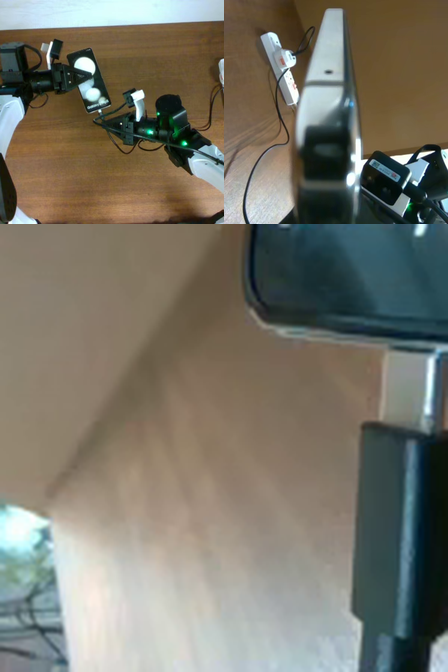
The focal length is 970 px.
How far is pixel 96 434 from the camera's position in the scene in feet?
2.877

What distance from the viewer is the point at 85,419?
89.3cm

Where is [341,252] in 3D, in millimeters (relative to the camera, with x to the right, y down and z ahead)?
(12, -19, 95)

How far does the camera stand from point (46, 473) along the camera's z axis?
0.912 meters

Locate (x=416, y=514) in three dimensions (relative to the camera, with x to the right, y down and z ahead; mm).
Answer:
(19, 6, 92)

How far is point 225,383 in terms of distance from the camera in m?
0.690

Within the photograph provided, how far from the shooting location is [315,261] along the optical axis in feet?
0.325

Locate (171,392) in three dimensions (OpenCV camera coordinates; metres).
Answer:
(-0.036, -0.044, 0.769)

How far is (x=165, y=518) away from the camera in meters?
0.674

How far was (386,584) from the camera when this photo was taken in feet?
0.304

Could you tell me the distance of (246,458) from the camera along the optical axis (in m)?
0.613

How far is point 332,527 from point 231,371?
0.731 feet

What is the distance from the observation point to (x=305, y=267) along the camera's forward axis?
101 millimetres

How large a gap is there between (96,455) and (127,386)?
64mm

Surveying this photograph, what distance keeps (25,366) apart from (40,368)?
1.2 cm
